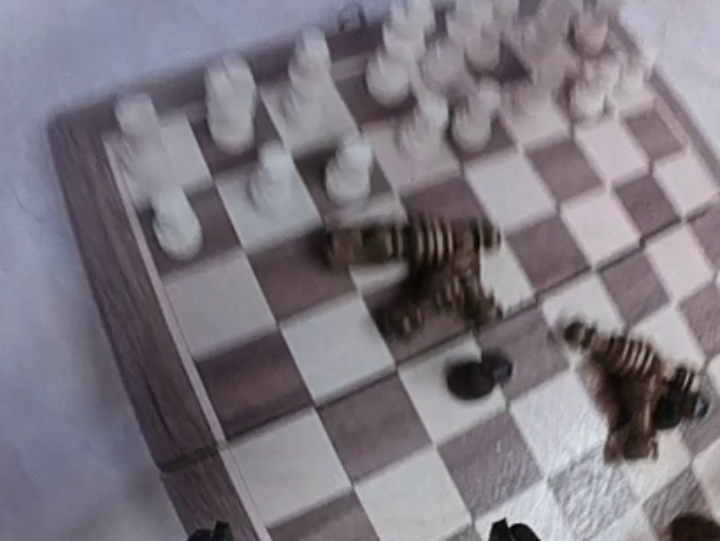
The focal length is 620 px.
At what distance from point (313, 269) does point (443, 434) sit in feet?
0.237

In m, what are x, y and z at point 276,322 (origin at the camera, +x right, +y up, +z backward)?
(-0.028, -0.017, -0.207)

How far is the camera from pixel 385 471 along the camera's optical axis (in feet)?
0.641

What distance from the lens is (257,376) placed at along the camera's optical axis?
0.199 m

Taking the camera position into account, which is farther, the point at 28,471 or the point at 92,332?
the point at 92,332

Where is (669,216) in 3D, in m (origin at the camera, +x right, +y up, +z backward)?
(0.140, 0.023, -0.255)

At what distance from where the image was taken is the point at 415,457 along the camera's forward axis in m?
0.199

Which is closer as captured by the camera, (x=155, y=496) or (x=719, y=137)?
(x=155, y=496)

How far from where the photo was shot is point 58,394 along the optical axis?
20.7cm

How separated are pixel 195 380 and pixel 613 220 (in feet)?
0.585

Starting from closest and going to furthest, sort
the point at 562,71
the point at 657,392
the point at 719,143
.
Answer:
the point at 657,392, the point at 562,71, the point at 719,143

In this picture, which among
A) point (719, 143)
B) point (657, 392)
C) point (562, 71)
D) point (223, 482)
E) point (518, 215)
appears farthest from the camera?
point (719, 143)

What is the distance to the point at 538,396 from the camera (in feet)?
0.703

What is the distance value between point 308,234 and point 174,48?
12.4 cm

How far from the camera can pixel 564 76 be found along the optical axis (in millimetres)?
274

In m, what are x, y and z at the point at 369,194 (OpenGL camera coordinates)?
(0.004, 0.028, -0.231)

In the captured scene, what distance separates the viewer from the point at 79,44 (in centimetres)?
26.1

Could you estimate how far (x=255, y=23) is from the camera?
283mm

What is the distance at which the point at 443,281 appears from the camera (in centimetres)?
20.6

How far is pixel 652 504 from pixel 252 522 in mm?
147

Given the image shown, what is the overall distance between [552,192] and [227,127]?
13.2cm

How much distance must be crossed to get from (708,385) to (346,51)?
0.209m

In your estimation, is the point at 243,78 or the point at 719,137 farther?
the point at 719,137
